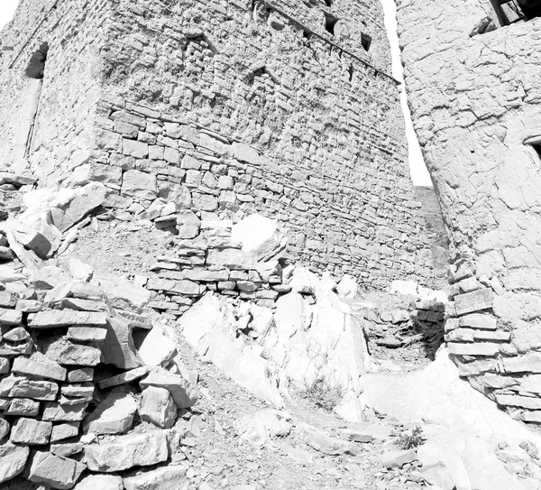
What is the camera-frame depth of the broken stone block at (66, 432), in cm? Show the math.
Edges: (51, 434), (78, 428)
True size across the view ~ 15.9 cm
Apparent size = sqrt((78 - 51)**2 + (434 - 428)**2) = 28 px
Focal length ~ 460 px
Distance from the camera = focal length * true size / apparent size = 460 * 15.9 / 28 = 261.2 cm
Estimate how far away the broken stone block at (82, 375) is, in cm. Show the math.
Edges: (66, 376), (93, 374)
True size across the view ~ 15.9 cm
Apparent size = sqrt((93 - 66)**2 + (376 - 374)**2) = 27 px
Distance from the camera = focal length * true size / apparent size = 460 * 15.9 / 27 = 270.9 cm
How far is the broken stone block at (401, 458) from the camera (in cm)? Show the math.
Edges: (380, 460), (417, 458)
True size across the view ~ 23.1 cm
Apparent size = sqrt((417 - 380)**2 + (460 - 458)**2) = 37 px
Distance from the camera = focal length * true size / apparent size = 460 * 23.1 / 37 = 287.2 cm
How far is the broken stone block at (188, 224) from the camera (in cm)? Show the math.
Edges: (188, 210), (188, 239)
True size across the view ~ 36.0 cm
Apparent size = 239 - 210 = 29 px
Distance from the camera = focal length * true size / apparent size = 460 * 36.0 / 29 = 571.0 cm
